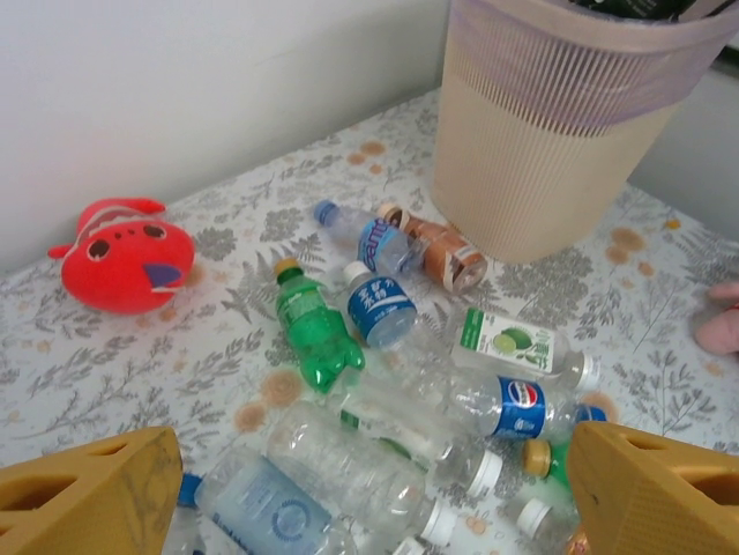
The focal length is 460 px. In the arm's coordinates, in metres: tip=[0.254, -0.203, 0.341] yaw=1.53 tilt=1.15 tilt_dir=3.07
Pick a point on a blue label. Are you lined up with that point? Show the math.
Blue label: at (514, 405)
Where the gripper would land if lowered straight down: below the picture
Gap right in the picture ≈ 0.139 m
Gap up in the picture ≈ 0.140 m
Picture right, in the arm's axes = (cos(yaw), sin(yaw)) = (cos(1.53), sin(1.53)) = (0.041, 0.999)
Picture up, in the arm's axes = (-sin(yaw), cos(yaw)) = (-0.999, 0.041)
Move = gap right * picture right + gap up * picture up = 0.139 * (0.041, 0.999) + 0.140 * (-0.999, 0.041) = (-0.134, 0.145) m
Target = tip + move = (0.254, -0.203) + (-0.134, 0.145) = (0.120, -0.058) m
Distance to move = sqrt((-0.134)^2 + 0.145^2) = 0.197 m
Lined up (within 0.02 m)? 0.197 >= 0.02, so no
